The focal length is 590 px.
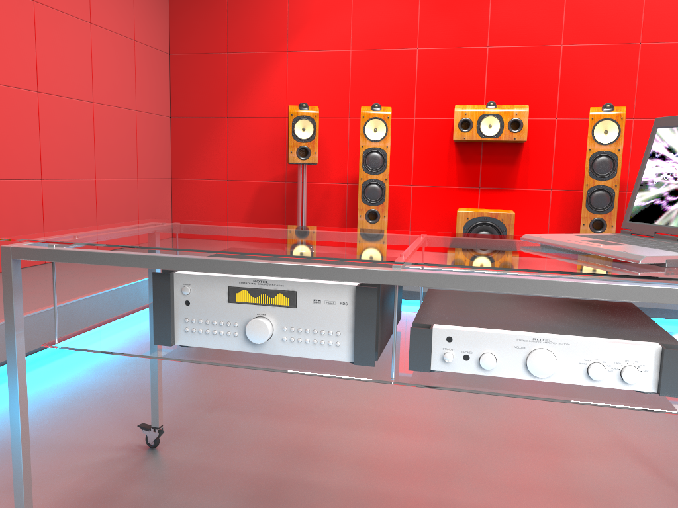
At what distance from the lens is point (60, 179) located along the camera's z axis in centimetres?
360

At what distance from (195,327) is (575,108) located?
147 inches

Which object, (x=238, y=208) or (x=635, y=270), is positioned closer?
(x=635, y=270)

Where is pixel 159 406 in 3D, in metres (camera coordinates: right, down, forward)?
(-0.53, 0.45, 1.72)

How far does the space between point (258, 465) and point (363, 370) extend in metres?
0.77

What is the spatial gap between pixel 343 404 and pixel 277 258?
3.21ft

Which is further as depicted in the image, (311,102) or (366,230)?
(311,102)

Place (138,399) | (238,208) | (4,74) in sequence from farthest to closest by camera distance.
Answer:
(238,208) > (4,74) > (138,399)

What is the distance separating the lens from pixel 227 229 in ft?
4.63

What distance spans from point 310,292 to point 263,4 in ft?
13.2

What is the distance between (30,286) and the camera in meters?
2.85

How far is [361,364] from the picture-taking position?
1.04 m

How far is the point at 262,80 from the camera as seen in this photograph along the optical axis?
4598 millimetres

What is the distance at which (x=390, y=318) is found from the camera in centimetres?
120

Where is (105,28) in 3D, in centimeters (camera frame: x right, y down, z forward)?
(-157, -151, 394)

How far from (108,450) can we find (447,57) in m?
3.53

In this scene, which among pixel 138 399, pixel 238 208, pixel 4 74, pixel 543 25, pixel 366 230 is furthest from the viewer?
pixel 238 208

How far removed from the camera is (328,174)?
4.57 m

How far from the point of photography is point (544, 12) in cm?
407

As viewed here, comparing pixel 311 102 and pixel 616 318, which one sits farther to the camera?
pixel 311 102

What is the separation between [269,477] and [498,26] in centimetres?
363

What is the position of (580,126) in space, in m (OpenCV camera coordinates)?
(1.69, -0.89, 4.11)

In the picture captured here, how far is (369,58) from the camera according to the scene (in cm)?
439
